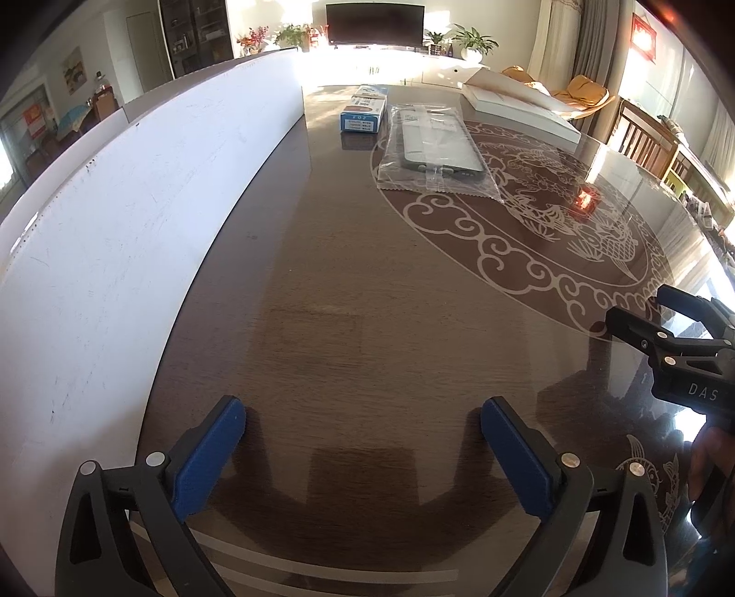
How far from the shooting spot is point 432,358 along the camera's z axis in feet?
0.399

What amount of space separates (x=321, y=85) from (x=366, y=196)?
0.429 m

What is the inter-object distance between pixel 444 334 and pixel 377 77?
9.600ft

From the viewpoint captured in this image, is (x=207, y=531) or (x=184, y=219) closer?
(x=207, y=531)

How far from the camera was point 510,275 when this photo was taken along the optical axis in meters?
0.146

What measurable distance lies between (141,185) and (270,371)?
0.107 m

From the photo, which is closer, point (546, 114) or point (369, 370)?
point (369, 370)

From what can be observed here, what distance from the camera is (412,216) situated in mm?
171

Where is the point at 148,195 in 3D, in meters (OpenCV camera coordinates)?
(-0.098, -0.057, 0.094)

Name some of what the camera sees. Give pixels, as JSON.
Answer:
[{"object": "clear plastic bag", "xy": [437, 149]}, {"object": "long white board", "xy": [115, 239]}]

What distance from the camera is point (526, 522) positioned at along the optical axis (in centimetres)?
8.0

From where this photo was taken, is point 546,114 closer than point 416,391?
No

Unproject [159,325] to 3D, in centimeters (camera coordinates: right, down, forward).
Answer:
(-10.3, 0.4, 11.8)

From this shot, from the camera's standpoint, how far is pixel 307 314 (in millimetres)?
134

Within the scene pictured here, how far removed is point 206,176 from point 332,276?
4.08 inches

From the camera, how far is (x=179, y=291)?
13.3cm

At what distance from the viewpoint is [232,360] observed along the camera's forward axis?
12.2cm

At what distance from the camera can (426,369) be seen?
0.119 meters
